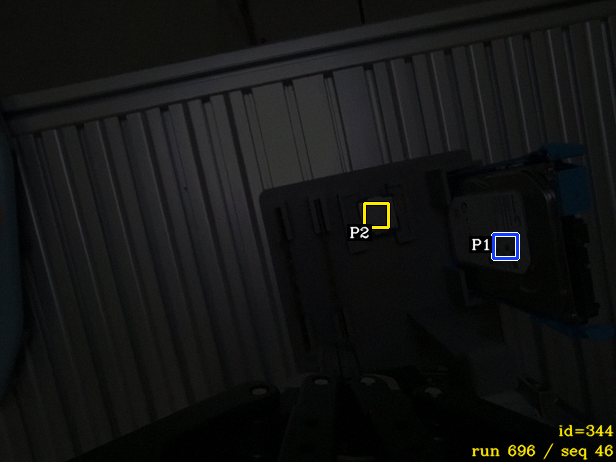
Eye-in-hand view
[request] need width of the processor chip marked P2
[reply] I'd say 3.3 cm.
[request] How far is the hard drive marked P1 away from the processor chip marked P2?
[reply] Around 11.4 cm, point to point.
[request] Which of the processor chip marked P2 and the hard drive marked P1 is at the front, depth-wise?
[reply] Should be the hard drive.
